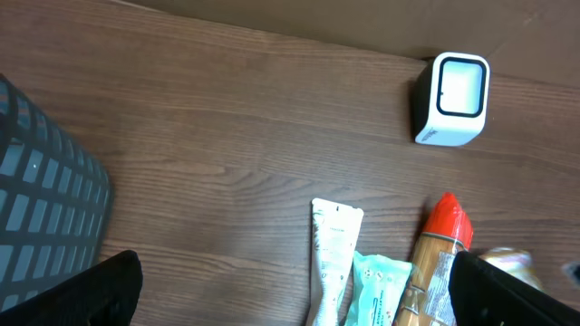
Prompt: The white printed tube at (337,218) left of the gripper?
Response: No

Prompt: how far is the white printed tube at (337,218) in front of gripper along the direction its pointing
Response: 26.7 centimetres

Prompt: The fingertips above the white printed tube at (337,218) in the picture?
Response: No

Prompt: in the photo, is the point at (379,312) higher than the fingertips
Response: No

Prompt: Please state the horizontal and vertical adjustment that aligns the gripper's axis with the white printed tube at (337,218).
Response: 6.5 centimetres right, 17.9 centimetres down

